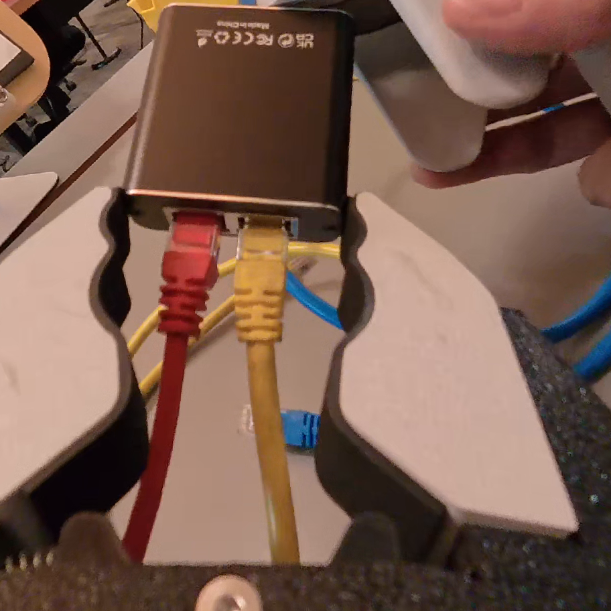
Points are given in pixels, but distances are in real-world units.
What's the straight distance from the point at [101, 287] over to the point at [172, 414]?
Around 3.9 centimetres.
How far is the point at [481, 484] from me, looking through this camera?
Maybe 7.0 centimetres.
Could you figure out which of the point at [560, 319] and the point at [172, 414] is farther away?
The point at [560, 319], by depth.
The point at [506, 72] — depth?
I'd say 12.5 centimetres.
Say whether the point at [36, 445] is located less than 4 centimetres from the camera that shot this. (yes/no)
No
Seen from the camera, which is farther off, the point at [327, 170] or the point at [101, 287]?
The point at [327, 170] is more distant.
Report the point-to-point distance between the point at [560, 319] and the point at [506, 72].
Around 10.9 centimetres, point to point.
